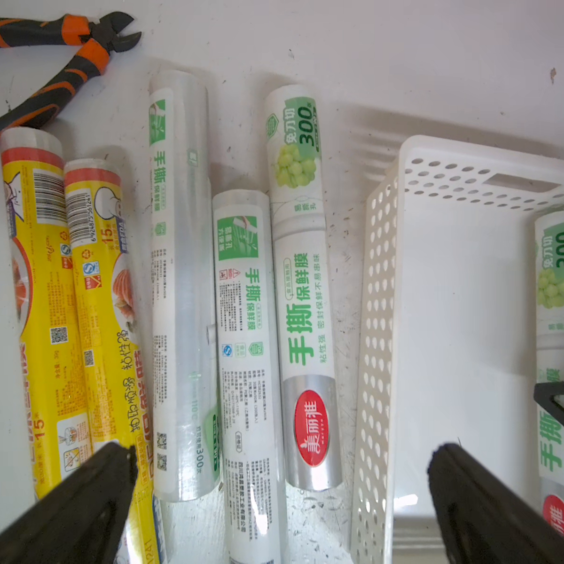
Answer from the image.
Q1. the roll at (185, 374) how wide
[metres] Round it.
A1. ~0.04 m

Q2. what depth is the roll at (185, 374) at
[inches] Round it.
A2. ~9 in

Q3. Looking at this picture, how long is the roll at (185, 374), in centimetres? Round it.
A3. ~30 cm

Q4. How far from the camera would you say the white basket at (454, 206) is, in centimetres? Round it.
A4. ~32 cm

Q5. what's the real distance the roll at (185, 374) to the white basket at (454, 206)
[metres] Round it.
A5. ~0.30 m

